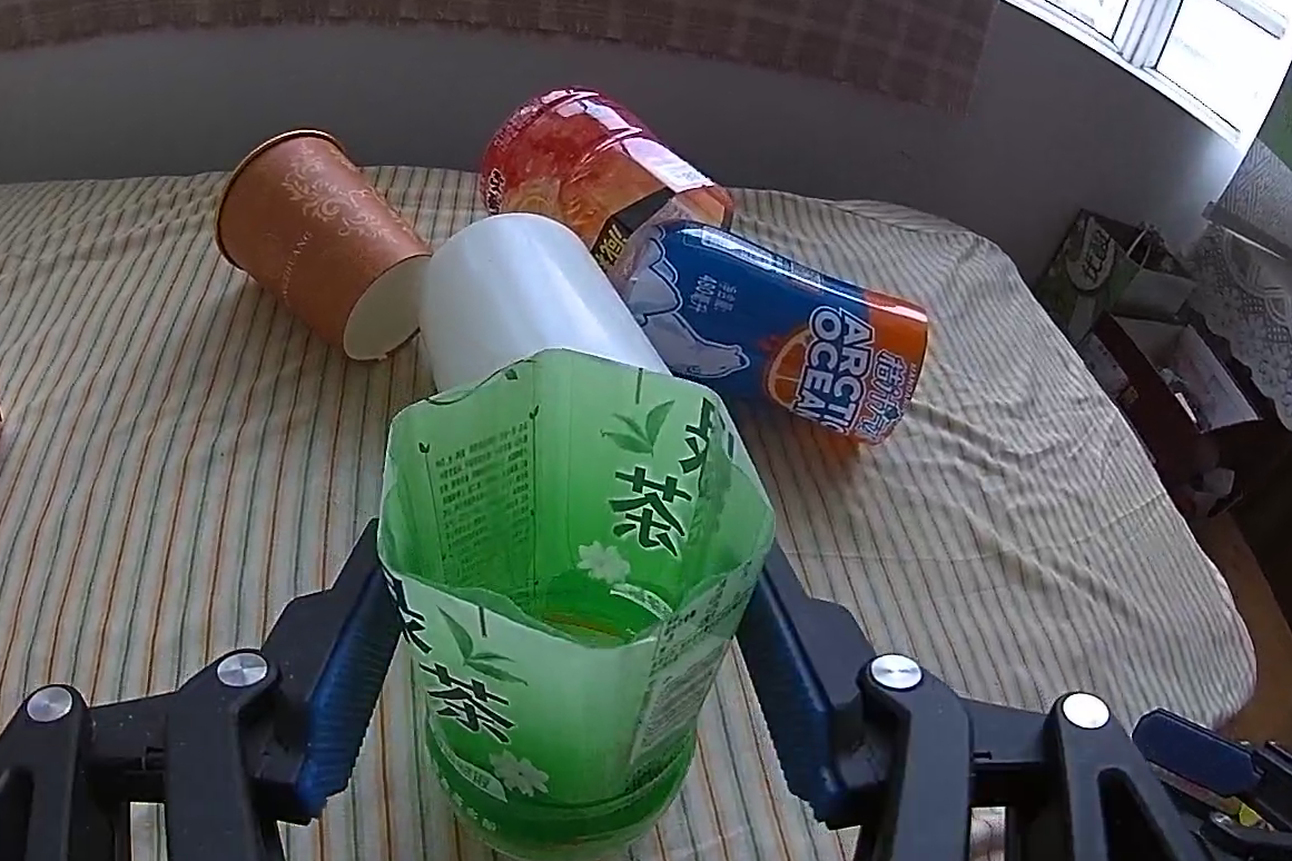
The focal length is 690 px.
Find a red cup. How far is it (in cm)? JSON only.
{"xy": [594, 174], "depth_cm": 27.2}
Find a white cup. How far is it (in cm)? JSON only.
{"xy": [529, 306], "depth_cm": 20.4}
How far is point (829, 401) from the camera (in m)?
0.256
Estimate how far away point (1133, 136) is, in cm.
57.3
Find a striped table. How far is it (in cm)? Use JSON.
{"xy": [139, 505], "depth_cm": 20.0}
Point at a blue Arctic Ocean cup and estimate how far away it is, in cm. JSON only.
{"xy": [785, 327], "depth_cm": 25.0}
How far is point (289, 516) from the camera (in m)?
0.212
